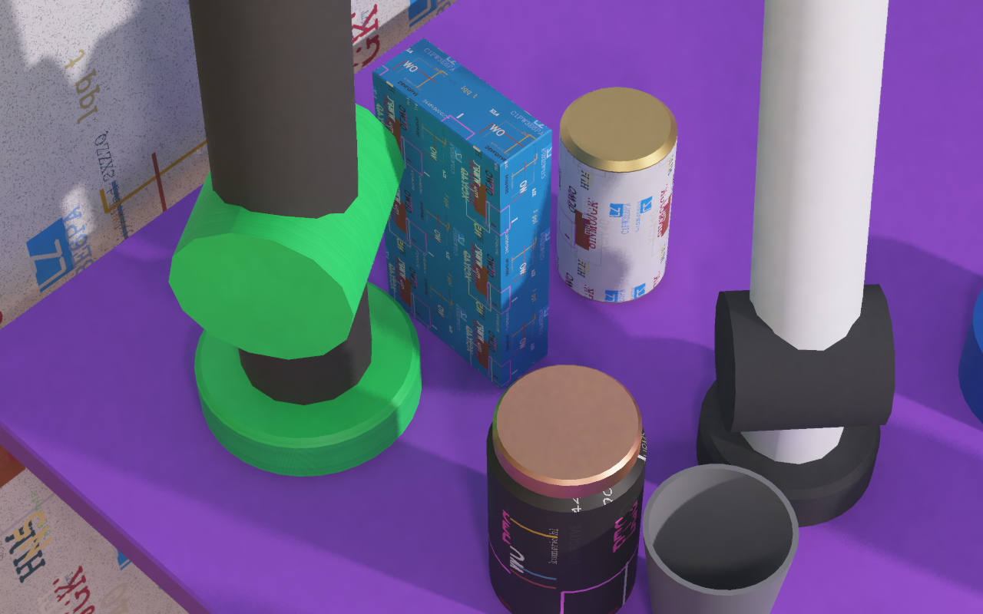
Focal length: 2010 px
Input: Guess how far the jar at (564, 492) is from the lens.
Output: 37.5 inches.
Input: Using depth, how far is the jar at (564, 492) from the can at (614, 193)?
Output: 8.8 inches.
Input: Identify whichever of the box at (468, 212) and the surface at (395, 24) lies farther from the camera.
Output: The surface at (395, 24).
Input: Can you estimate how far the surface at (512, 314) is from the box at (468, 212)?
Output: 3.0 inches.
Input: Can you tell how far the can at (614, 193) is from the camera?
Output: 43.9 inches.
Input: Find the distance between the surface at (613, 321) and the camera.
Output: 46.7 inches.
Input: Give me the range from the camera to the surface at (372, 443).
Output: 43.7 inches.
